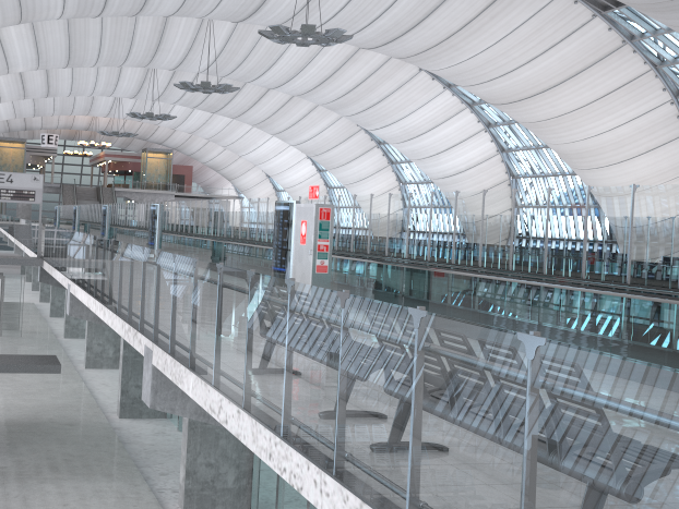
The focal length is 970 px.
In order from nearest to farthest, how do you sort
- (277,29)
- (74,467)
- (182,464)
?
(182,464)
(74,467)
(277,29)

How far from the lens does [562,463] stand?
138 inches

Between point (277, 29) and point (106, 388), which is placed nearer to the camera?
point (106, 388)

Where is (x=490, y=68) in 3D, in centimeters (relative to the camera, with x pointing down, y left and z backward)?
(-978, -787, -5117)

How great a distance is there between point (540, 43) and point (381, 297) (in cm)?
3502

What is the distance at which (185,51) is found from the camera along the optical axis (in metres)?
62.5

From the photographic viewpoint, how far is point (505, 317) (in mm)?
12950

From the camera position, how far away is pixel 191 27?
59787mm

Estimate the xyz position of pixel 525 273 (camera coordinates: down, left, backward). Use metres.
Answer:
(0.27, -2.78, -14.83)

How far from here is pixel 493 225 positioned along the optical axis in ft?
53.6

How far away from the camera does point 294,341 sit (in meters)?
6.31

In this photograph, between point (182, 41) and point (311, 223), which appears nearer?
point (311, 223)

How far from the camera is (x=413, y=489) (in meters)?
4.61

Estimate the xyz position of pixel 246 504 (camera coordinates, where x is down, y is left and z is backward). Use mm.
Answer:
(5658, 2125, -22030)

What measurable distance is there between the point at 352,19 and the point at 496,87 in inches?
379

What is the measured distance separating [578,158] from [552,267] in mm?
42966

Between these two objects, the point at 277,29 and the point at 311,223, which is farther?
the point at 277,29

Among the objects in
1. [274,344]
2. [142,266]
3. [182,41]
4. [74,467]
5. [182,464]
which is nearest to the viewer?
[274,344]

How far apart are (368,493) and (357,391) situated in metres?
0.53

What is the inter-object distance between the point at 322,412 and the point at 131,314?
7215mm

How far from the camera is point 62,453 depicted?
83.3 ft

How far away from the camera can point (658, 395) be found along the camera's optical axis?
3068 millimetres

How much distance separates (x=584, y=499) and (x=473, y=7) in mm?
45395
